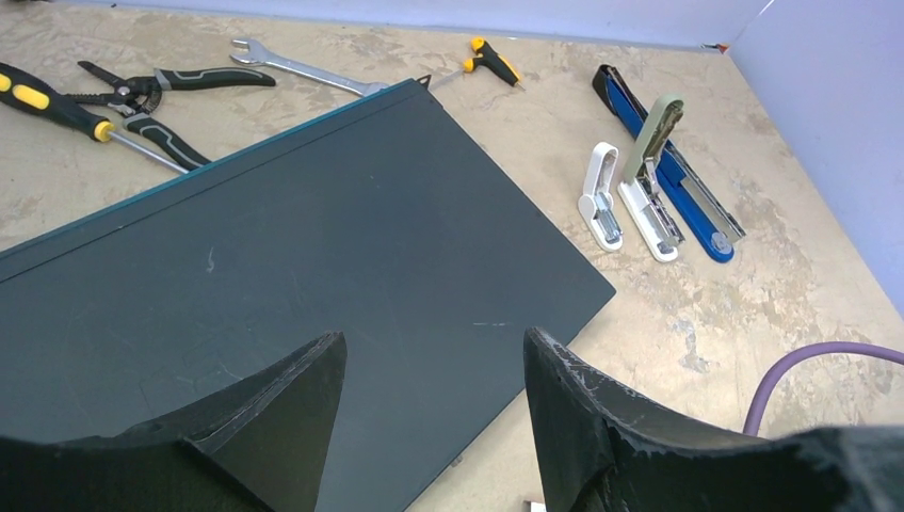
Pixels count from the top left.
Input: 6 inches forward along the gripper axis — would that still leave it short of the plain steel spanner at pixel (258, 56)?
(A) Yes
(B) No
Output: (A) Yes
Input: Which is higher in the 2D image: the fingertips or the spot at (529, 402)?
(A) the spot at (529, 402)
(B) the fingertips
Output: (B) the fingertips
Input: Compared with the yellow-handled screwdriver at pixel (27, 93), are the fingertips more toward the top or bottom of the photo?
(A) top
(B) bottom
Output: (B) bottom
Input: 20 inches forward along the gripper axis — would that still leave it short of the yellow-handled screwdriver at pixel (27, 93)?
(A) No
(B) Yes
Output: (A) No
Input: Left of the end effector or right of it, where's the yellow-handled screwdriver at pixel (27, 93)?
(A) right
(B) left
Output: (B) left
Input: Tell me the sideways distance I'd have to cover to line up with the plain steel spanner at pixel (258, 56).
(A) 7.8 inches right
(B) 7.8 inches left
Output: (B) 7.8 inches left
